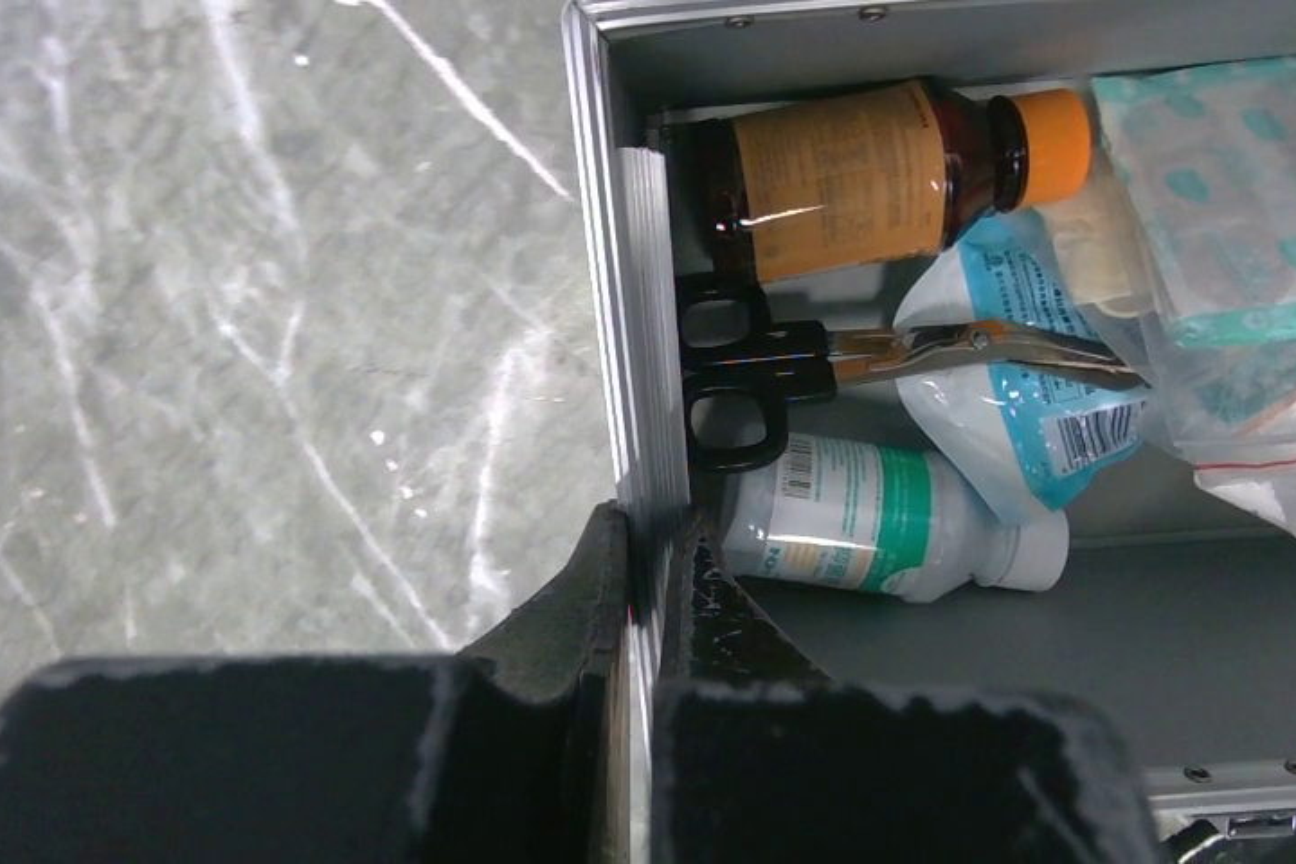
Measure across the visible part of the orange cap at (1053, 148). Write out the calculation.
True size: about 2.6 cm
Opposite edges: (1050, 91), (1056, 200)
Size in pixels = sqrt((1056 - 1050)^2 + (200 - 91)^2) = 109 px
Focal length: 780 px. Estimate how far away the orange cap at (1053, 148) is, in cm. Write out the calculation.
Depth = focal length * true size / size in pixels = 780 * 2.6 / 109 = 18.6 cm
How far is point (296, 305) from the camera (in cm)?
24.6
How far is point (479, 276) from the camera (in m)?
0.244
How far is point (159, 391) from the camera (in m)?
0.254
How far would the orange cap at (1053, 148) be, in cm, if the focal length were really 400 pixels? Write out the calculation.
Depth = focal length * true size / size in pixels = 400 * 2.6 / 109 = 9.5 cm
